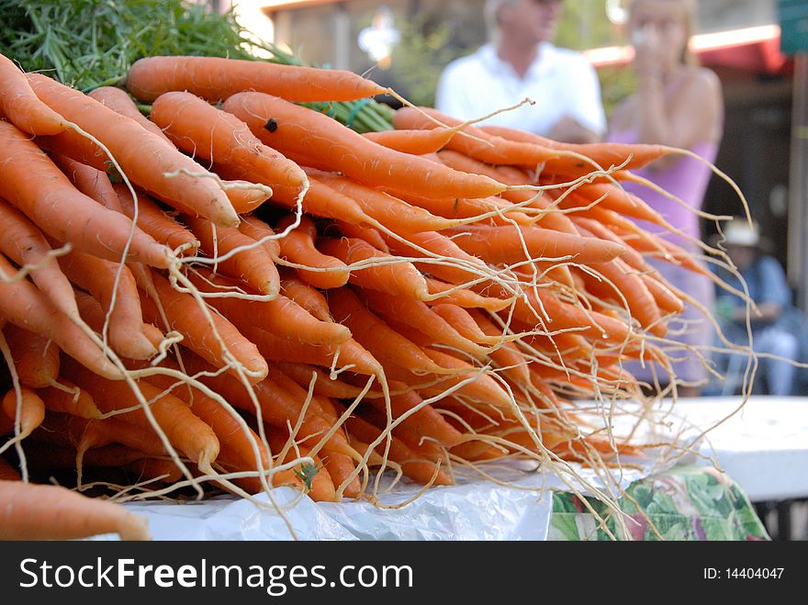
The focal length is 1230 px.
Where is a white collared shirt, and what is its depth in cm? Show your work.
Position in the image: (507, 88)
Opposite edges: (439, 84), (599, 94)
Span in pixels = √((599 − 439)² + (94 − 84)²) = 160 px
Actual span ≈ 52.4 cm
Depth = focal length × actual span / span in pixels = 1230 × 52.4 / 160 = 402.8 cm
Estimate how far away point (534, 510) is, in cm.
207.6
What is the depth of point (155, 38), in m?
2.329
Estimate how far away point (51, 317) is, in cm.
187.8
